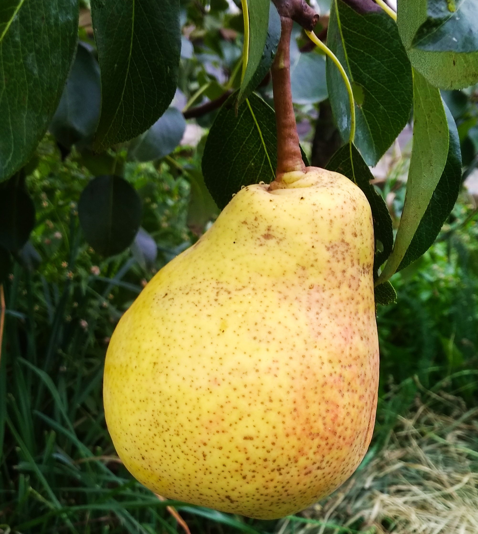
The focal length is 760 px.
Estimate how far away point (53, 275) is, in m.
0.508
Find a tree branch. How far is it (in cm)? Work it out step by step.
Location: (207, 106)
Endpoints: (184, 118), (232, 93)
Size in pixels = sqrt((232 - 184)^2 + (118 - 93)^2) = 54 px
Actual size: about 2.6 cm
Distance from the camera = focal length * actual size / size in pixels = 760 * 2.6 / 54 = 36.6 cm
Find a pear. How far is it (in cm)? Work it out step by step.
Location: (253, 354)
Endpoints: (189, 501), (333, 172)
Size in pixels = sqrt((333 - 189)^2 + (501 - 172)^2) = 359 px
Actual size: about 9.2 cm
Distance from the camera = focal length * actual size / size in pixels = 760 * 9.2 / 359 = 19.5 cm
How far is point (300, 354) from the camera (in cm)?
18.9
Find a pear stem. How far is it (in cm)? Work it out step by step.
Location: (285, 106)
Endpoints: (282, 17), (282, 180)
Size in pixels = 180 - 17 = 163 px
Actual size: about 4.5 cm
Distance from the camera = focal length * actual size / size in pixels = 760 * 4.5 / 163 = 21.0 cm
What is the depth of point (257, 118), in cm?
25.1
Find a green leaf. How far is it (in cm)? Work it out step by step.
Location: (420, 166)
Endpoints: (387, 278), (436, 89)
Size in pixels = sqrt((436 - 387)^2 + (278 - 89)^2) = 195 px
Actual size: about 5.3 cm
Distance from the camera = focal length * actual size / size in pixels = 760 * 5.3 / 195 = 20.7 cm
